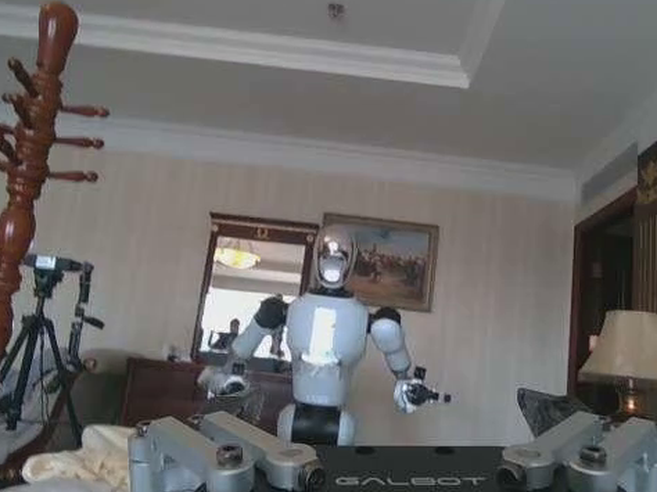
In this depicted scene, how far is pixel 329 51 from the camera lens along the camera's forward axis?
9.793 feet

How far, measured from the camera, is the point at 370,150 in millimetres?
3919

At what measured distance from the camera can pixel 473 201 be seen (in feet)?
12.567

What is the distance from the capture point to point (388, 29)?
2.775m

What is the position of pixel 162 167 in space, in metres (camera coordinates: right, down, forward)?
(-1.171, -0.558, 3.983)

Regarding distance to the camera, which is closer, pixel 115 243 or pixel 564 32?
pixel 564 32

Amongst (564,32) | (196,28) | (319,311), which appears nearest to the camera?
(319,311)

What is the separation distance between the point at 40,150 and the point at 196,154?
8.644ft

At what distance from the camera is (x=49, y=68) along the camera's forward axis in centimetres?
145.0

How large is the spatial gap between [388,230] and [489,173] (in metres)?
0.854

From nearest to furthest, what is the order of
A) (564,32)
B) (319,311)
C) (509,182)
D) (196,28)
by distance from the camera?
(319,311) < (564,32) < (196,28) < (509,182)

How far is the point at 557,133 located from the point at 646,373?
1.723 metres

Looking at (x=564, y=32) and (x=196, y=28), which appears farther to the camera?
(x=196, y=28)

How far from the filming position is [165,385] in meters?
3.171

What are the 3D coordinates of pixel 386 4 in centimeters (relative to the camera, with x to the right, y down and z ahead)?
(27.4, -113.1, 258.8)

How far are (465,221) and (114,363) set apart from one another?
8.141ft

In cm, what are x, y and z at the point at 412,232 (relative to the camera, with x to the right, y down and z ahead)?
(59.1, -9.4, 378.2)

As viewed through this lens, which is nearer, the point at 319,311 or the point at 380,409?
the point at 319,311

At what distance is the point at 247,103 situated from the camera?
3506 millimetres

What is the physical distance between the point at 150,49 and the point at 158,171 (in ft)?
3.625

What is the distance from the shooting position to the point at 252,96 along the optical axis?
339.1 centimetres

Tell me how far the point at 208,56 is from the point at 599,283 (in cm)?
280.4

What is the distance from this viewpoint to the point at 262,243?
3763 mm
